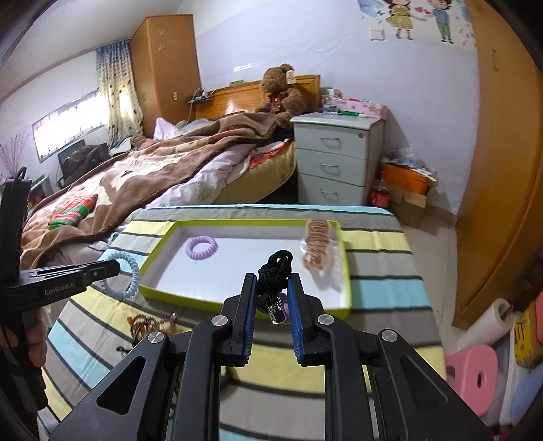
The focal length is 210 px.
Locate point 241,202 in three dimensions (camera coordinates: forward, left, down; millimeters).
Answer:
(919, 127, -114)

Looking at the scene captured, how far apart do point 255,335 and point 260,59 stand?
1.870m

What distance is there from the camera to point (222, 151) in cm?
86.1

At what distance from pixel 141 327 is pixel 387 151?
1413 millimetres

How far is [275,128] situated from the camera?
1083mm

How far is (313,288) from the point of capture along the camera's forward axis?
25.1 cm

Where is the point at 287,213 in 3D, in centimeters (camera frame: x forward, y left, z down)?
(38.9, -3.4, -2.8)

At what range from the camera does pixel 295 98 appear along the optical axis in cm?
101.4

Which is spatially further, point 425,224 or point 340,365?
point 425,224

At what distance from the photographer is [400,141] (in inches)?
40.35

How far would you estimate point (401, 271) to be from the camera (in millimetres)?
248

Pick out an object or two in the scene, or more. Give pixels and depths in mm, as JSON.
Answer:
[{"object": "metal tag", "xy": [276, 271], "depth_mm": 116}, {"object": "striped tablecloth", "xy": [380, 282], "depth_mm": 243}, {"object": "grey nightstand", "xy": [336, 159], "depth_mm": 933}]

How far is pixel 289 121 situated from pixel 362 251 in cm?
92.0

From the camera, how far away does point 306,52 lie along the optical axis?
107.1 centimetres

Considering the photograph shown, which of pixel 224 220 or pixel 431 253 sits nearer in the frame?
pixel 224 220

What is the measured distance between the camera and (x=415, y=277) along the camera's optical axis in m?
0.234

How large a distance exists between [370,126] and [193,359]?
97.6 centimetres

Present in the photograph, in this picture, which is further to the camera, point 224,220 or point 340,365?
point 224,220
